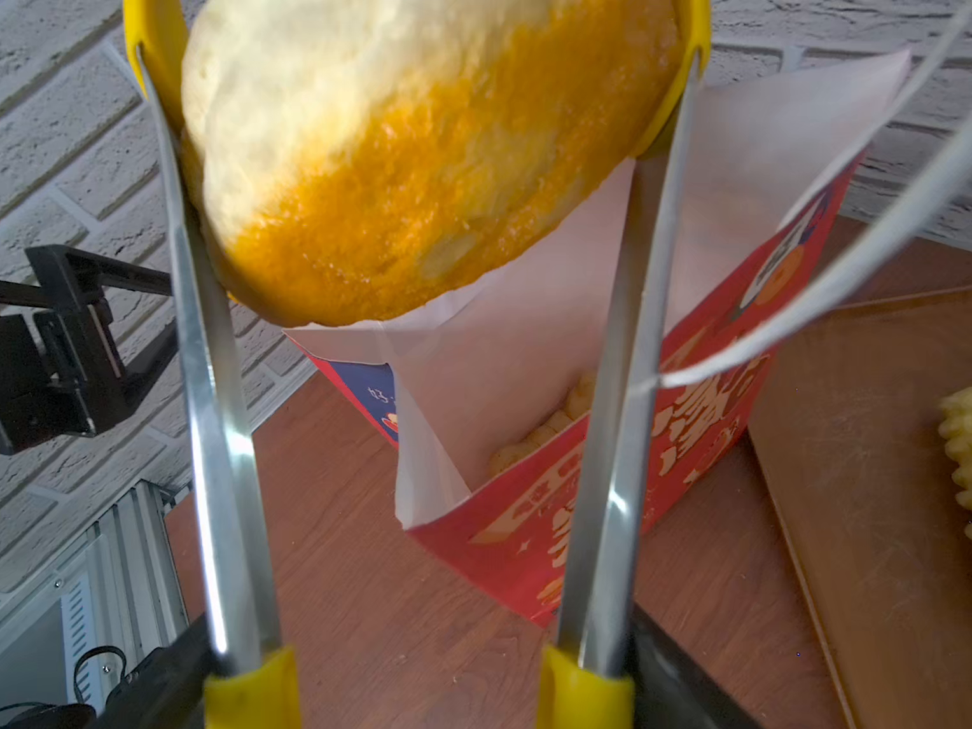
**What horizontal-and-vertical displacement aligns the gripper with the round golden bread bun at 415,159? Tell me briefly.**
Just 0.1 inches to the left and 3.4 inches up.

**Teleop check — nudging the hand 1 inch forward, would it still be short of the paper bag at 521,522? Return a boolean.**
true

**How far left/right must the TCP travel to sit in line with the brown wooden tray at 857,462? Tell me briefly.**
Best guess: 11.8 inches to the right.

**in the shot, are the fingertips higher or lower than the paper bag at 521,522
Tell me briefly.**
In the shot, the fingertips appear lower than the paper bag at 521,522.

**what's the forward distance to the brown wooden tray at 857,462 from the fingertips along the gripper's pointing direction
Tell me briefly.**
The brown wooden tray at 857,462 is 7.1 inches ahead.

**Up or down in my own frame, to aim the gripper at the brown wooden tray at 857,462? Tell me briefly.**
Move down.

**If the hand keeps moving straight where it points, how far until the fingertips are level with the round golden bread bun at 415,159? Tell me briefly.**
About 0.6 inches along the axis.

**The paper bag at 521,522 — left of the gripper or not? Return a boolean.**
false

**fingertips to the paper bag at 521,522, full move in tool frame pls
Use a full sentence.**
The gripper should go 1.3 inches to the right, 0.9 inches down and 2.0 inches forward.

